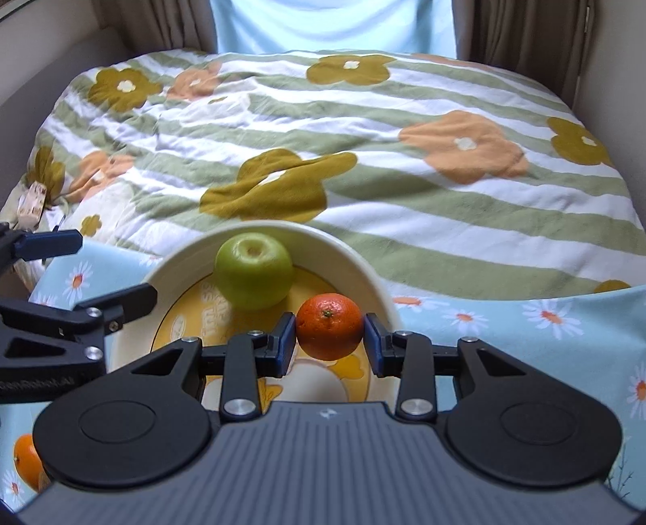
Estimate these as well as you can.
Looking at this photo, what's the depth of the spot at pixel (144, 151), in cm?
74.3 centimeters
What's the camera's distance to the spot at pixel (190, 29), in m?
1.064 meters
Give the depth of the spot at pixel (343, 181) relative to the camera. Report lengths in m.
0.513 meters
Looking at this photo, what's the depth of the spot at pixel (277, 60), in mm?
895 millimeters
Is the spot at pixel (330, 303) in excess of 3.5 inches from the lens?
yes
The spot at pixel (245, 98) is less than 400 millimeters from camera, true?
no
